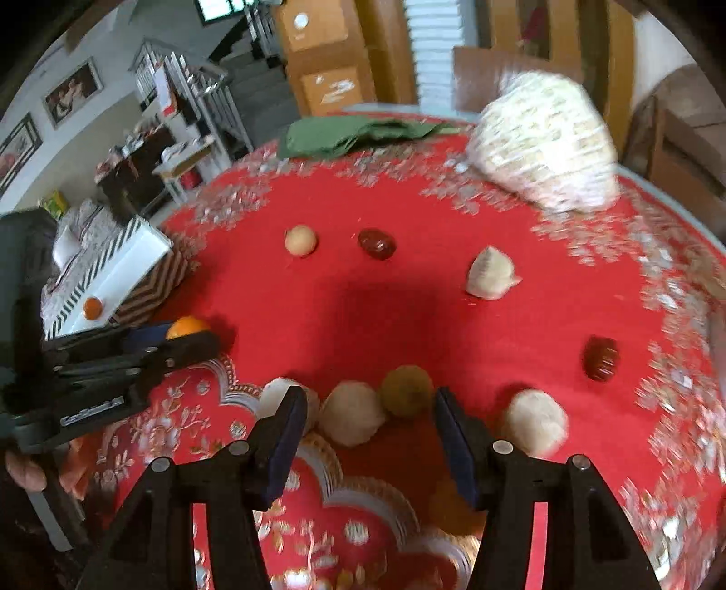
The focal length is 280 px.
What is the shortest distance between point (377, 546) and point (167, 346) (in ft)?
0.496

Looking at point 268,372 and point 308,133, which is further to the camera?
point 308,133

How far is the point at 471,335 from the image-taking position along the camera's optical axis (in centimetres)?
15.4

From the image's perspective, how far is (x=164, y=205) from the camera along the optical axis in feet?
7.837

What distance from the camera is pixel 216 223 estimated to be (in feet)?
0.921

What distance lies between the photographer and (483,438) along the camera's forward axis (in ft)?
0.258

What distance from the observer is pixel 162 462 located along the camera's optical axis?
58 millimetres

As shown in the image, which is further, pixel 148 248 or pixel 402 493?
pixel 148 248

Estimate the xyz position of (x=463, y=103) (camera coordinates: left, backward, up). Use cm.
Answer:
(-30.3, -62.5, 67.5)

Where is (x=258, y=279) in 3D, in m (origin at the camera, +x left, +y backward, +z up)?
(0.085, -0.211, 0.034)

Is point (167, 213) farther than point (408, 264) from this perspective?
Yes

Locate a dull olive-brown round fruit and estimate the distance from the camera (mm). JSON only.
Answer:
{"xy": [406, 390], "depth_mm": 123}

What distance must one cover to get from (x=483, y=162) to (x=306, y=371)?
0.768 feet

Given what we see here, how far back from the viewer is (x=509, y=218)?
0.202 m

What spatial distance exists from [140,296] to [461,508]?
29.2 cm

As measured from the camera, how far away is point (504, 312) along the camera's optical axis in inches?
6.21

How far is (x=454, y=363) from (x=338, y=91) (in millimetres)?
1088

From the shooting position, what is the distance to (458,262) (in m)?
0.185
